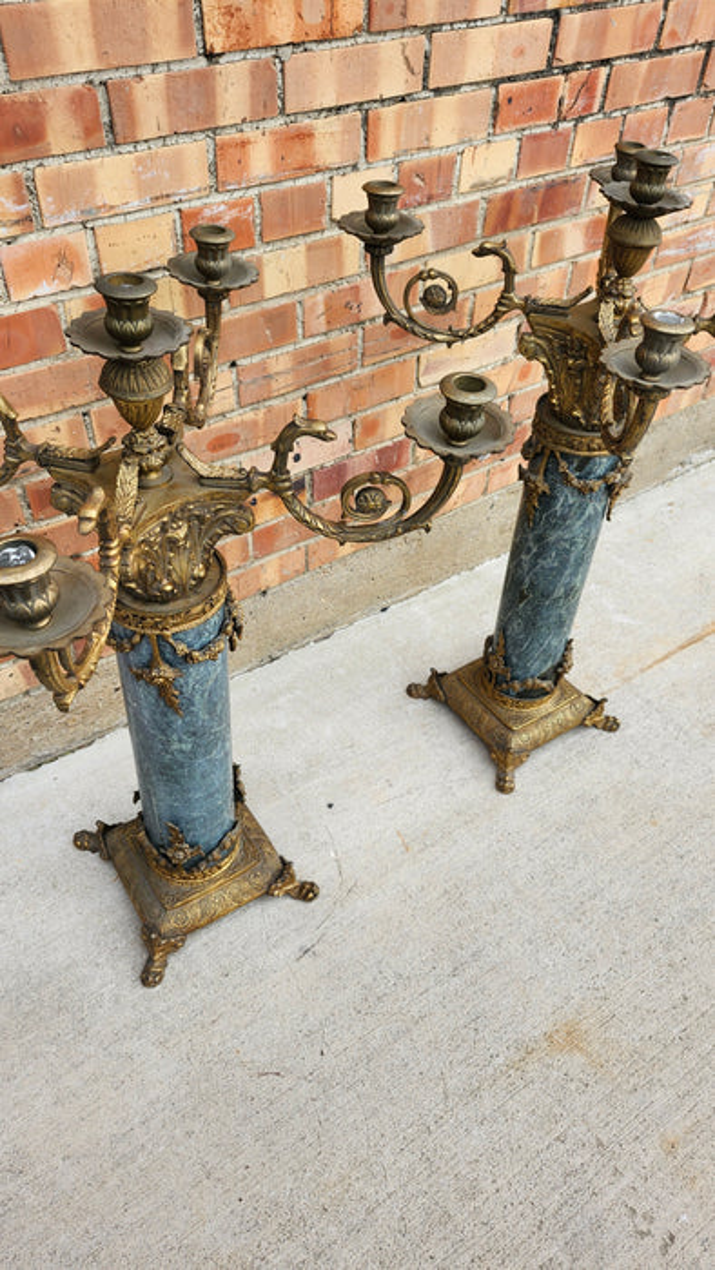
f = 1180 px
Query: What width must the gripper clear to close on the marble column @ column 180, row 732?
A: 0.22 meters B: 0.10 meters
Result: B
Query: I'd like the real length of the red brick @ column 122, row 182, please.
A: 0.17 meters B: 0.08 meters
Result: A
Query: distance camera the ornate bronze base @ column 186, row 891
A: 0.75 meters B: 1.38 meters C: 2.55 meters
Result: B
